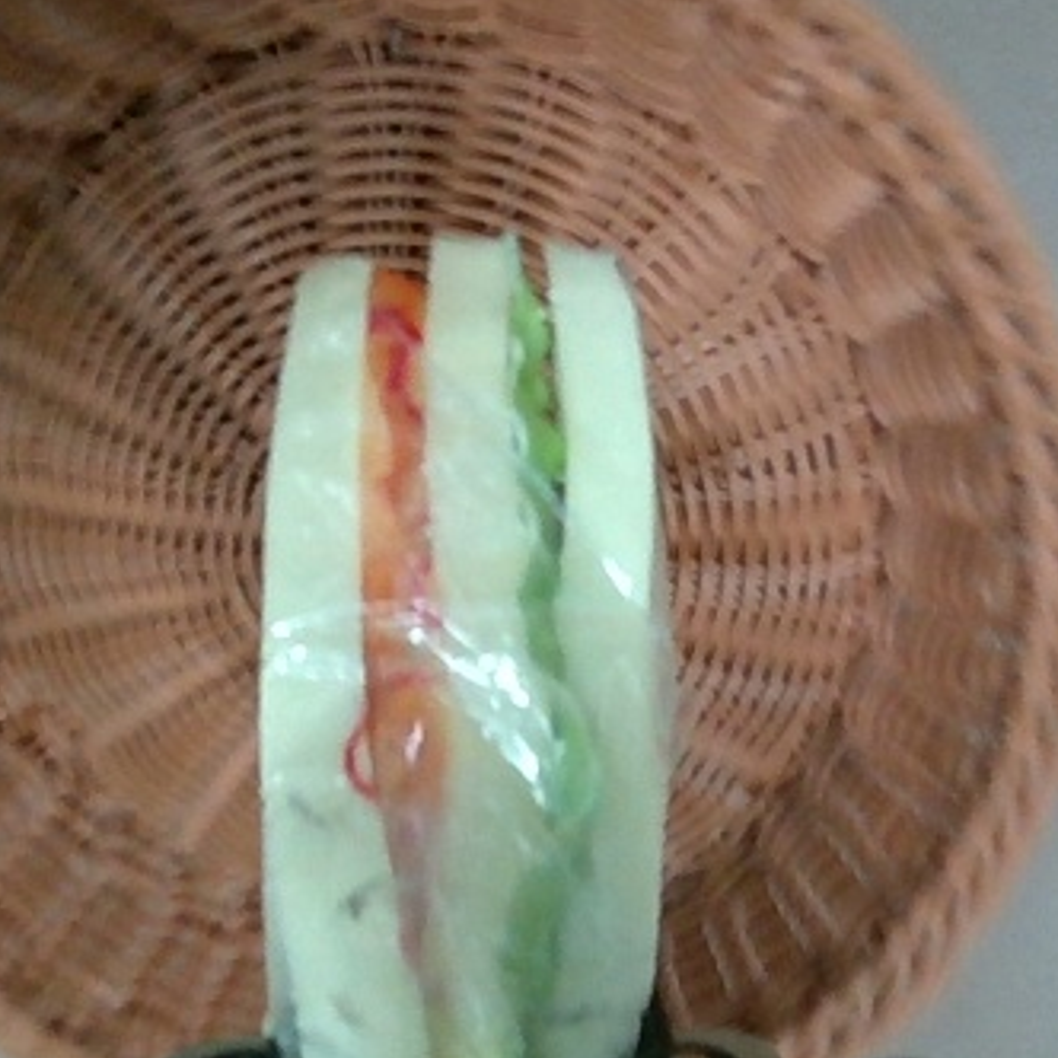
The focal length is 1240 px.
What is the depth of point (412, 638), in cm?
13.1
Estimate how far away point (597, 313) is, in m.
0.148
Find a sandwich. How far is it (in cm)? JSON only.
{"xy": [463, 594], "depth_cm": 13.2}
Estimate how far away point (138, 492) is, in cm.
27.7
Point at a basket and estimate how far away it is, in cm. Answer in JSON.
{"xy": [221, 30], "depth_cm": 24.2}
